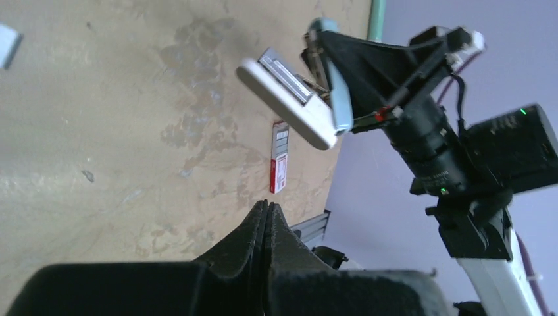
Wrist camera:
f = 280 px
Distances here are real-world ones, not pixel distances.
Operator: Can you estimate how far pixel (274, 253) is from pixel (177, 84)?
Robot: 0.273 m
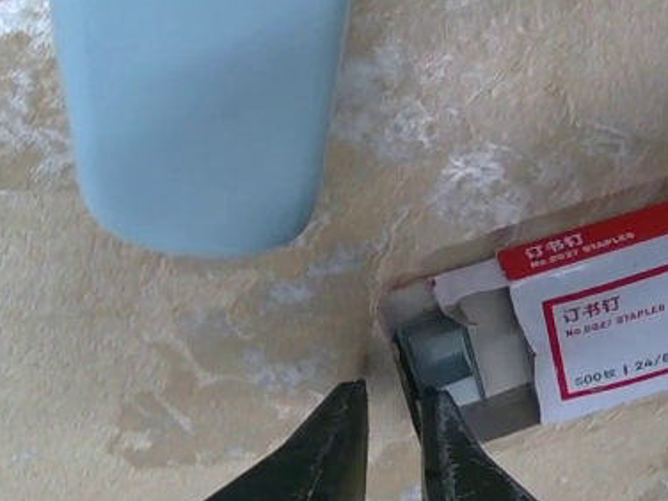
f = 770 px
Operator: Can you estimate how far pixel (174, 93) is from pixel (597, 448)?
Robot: 0.136 m
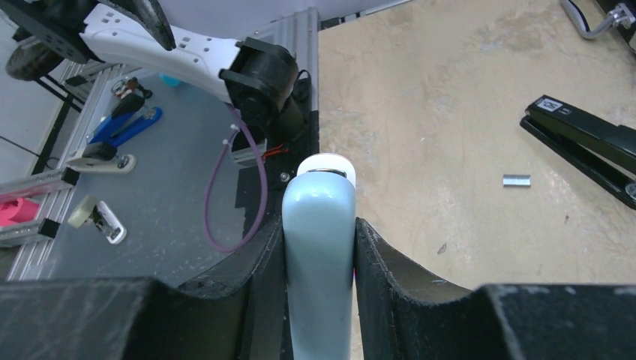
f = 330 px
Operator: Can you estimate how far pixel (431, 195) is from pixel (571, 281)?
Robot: 0.155 m
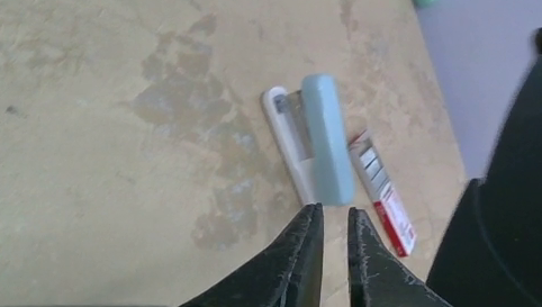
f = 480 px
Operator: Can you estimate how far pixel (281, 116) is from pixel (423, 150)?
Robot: 0.324 m
